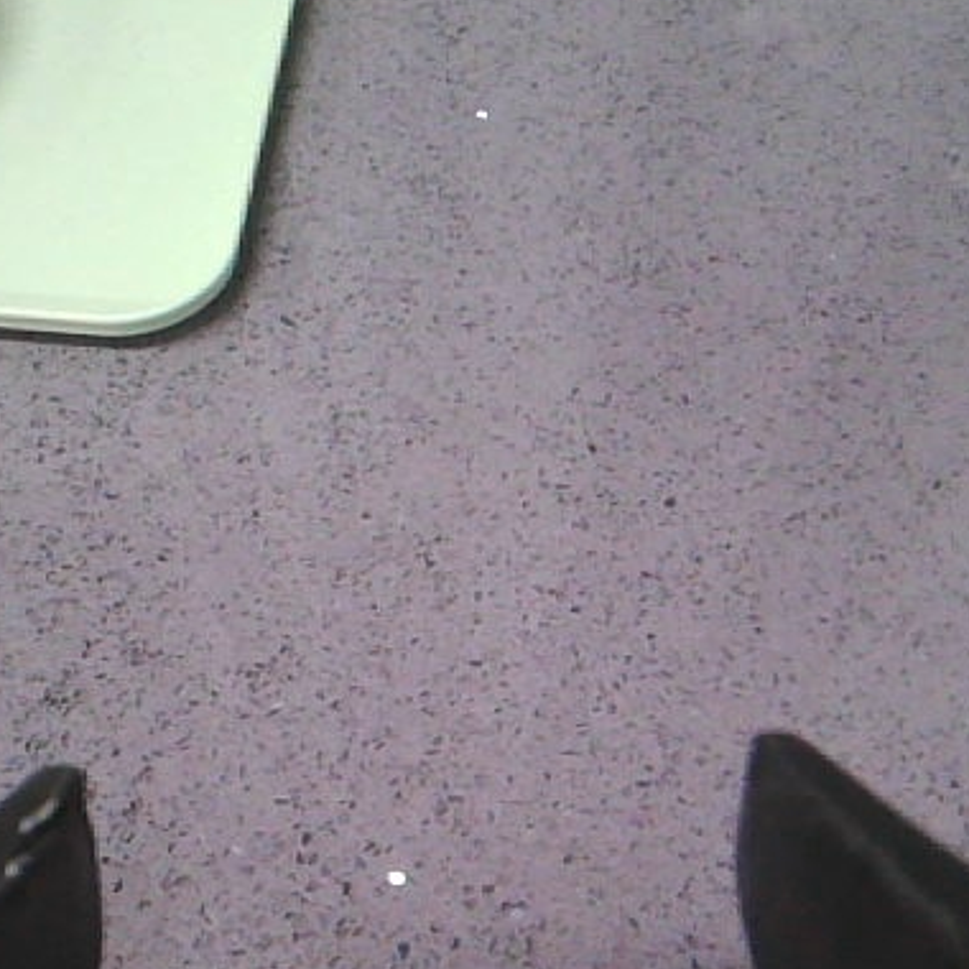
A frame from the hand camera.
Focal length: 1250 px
Compared with the jaws, the green tray near [47, 174] is further to the left in the image.
best vertical move in the frame to get away from the green tray near [47, 174]: down
